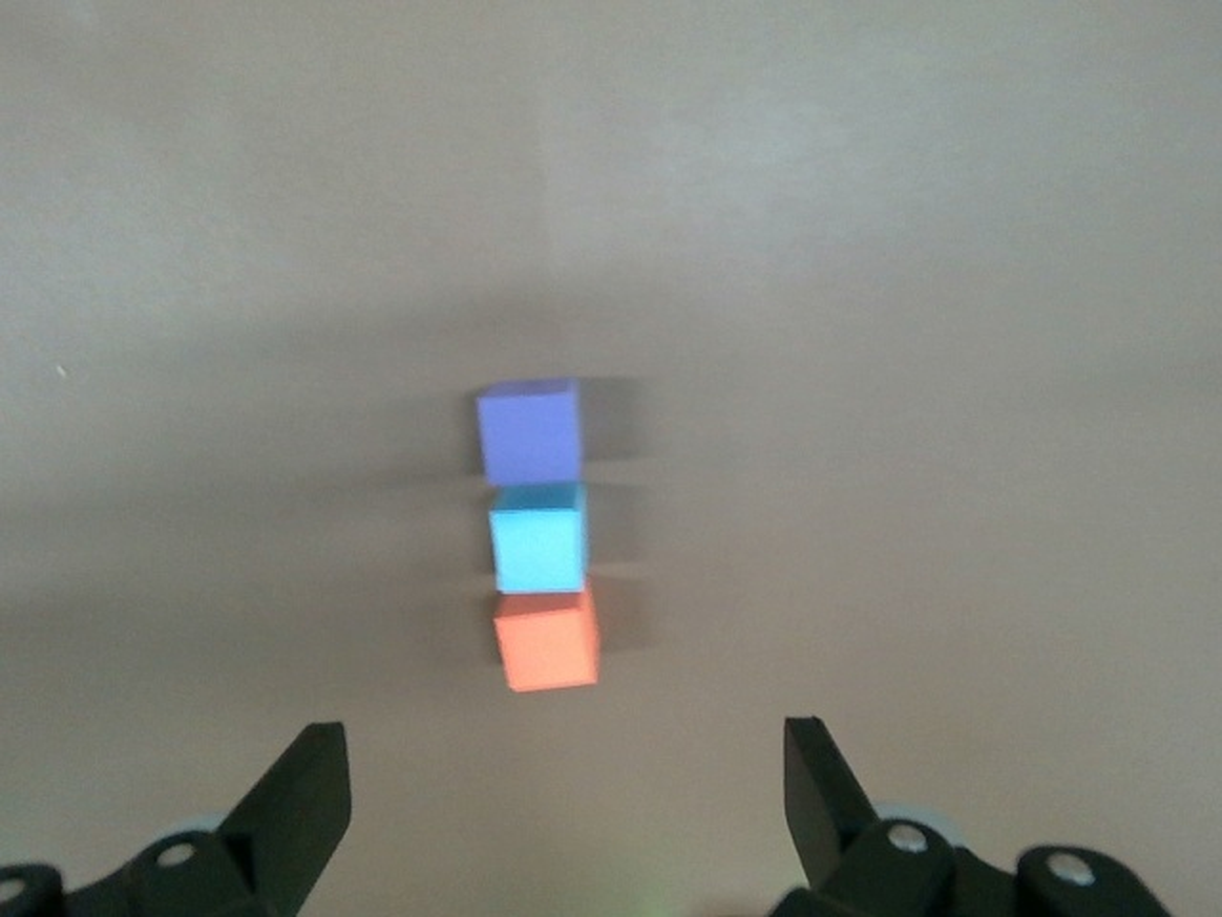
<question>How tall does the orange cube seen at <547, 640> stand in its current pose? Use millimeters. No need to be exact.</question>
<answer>approx. 63 millimetres</answer>
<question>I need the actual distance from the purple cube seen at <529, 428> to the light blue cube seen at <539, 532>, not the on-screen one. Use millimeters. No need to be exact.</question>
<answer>approx. 76 millimetres</answer>
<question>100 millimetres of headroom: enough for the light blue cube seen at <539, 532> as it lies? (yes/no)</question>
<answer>yes</answer>
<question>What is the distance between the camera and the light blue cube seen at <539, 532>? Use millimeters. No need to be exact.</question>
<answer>approx. 515 millimetres</answer>
